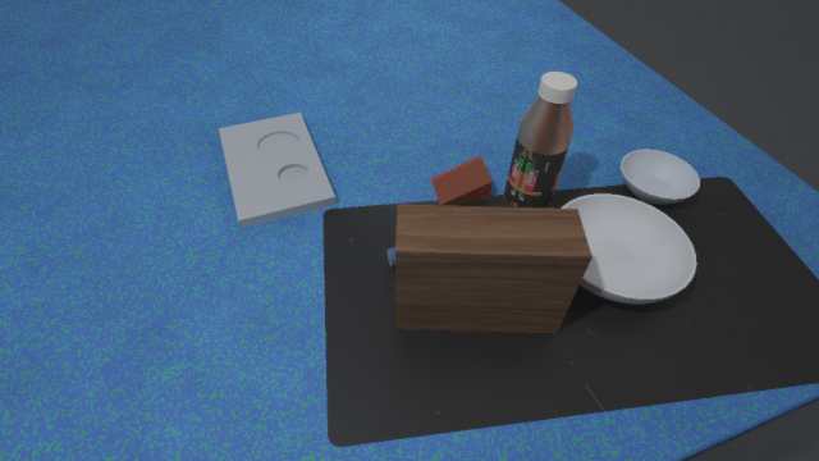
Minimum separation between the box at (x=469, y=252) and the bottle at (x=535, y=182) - 8 centimeters
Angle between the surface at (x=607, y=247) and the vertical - 90°
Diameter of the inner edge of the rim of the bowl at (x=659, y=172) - 8 centimeters
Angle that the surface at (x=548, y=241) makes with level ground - 0°
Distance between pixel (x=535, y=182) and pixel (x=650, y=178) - 18 centimeters
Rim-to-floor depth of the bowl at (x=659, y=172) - 2 centimeters
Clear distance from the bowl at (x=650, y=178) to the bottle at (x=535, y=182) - 8 centimeters
